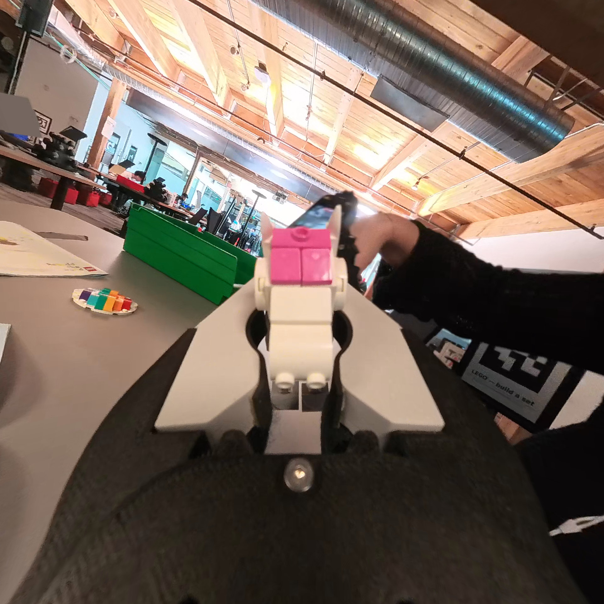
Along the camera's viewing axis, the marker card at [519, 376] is 27.4 in out.
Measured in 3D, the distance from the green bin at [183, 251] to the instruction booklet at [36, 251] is 8.0 in.
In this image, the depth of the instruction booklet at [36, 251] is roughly 13.6 in.
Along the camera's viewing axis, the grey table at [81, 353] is 8.5 in out.
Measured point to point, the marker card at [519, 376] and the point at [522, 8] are 91.1 in apart.
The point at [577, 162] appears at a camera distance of 103.4 in.
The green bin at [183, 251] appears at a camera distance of 19.6 in.
